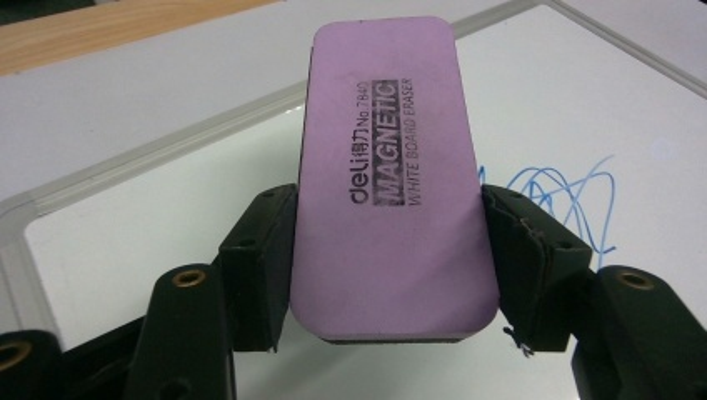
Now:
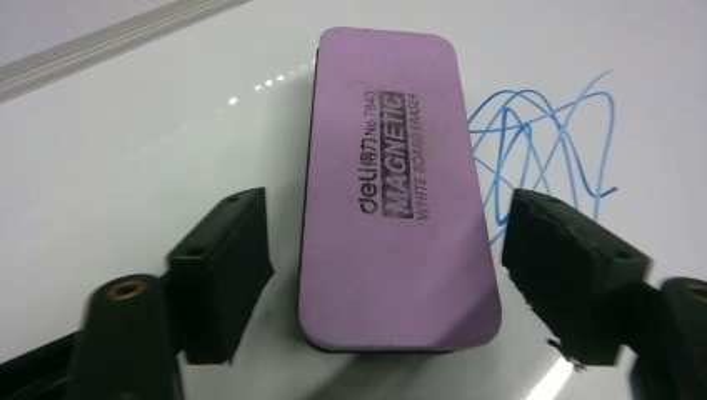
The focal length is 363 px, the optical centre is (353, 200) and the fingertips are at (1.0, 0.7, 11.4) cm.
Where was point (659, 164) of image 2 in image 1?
[648, 230]
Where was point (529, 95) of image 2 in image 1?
[549, 172]
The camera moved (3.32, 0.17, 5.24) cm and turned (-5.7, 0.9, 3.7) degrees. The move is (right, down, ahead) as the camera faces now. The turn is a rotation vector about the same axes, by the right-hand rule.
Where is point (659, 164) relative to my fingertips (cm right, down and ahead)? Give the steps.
Same point in image 1: (648, 230)
Lens distortion: small
Corrected for the turn = (648, 230) rotated by (5.7, -0.9, -3.7) degrees = (639, 175)
Parallax in x = 639 - 659 = -20 px
Pixels from centre = 639 - 353 = 286 px
Depth = (focal length * move right - pixels from centre * move ahead) / parallax = (363 * 3.32 - 286 * 5.24) / (-20) = (1205.16 - 1498.64) / (-20) = -293.48 / (-20) = 14.7 cm
Right of the camera: about 12.6 cm
Down from the camera: about -1.5 cm
From the fingertips = (right, down, depth) - fingertips = (12.6, -1.5, 14.7) - (1.0, 0.7, 11.4) = (11.6, -2.2, 3.3) cm
Is that point where the fingertips would close? no
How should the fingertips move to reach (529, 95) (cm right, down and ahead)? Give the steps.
Same point in image 1: (549, 172)
Lens distortion: small
Corrected for the turn = (549, 172) rotated by (5.7, -0.9, -3.7) degrees = (541, 123)
Parallax in y = 123 - 95 = 28 px
Pixels from centre = 123 - 200 = -77 px
Depth = (focal length * move down - pixels from centre * move ahead) / parallax = (363 * 0.17 - (-77) * 5.24) / 28 = (61.71 - (-403.48)) / 28 = 465.19 / 28 = 16.6 cm
Right of the camera = (x - centre x) * depth / focal length = (529 - 353) * 16.6 / 363 = 8.0 cm
Down from the camera = (y - centre y) * depth / focal length = (95 - 200) * 16.6 / 363 = -4.8 cm
From the fingertips = (right, down, depth) - fingertips = (8.0, -4.8, 16.6) - (1.0, 0.7, 11.4) = (7.0, -5.5, 5.2) cm
Is that point where the fingertips would close? no
